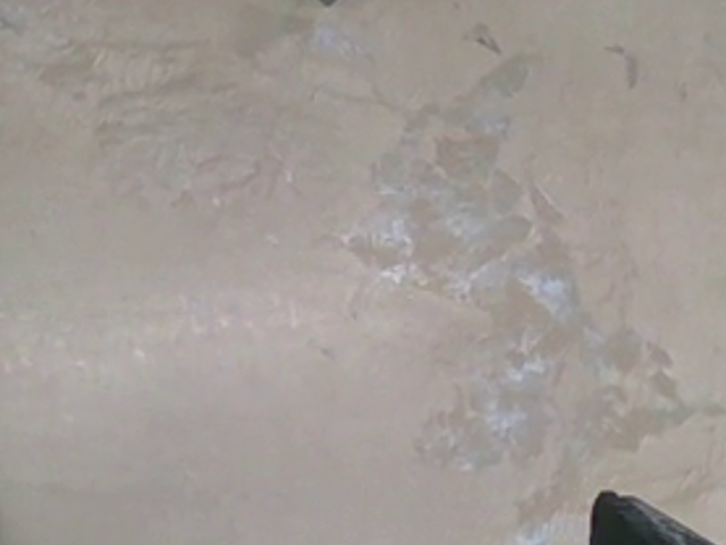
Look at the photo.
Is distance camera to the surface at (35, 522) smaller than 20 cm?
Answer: No
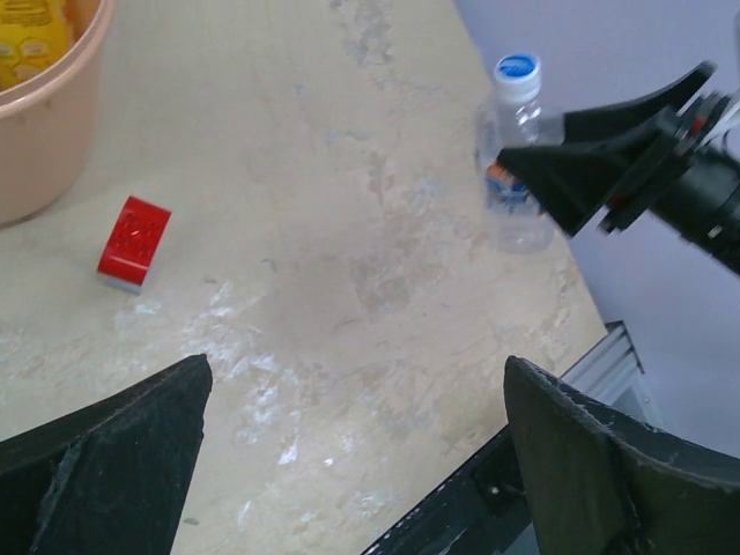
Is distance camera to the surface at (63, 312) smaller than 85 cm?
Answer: Yes
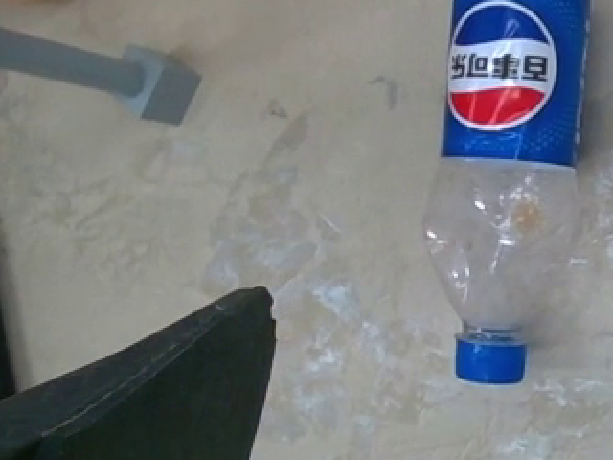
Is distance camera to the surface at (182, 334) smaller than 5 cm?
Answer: No
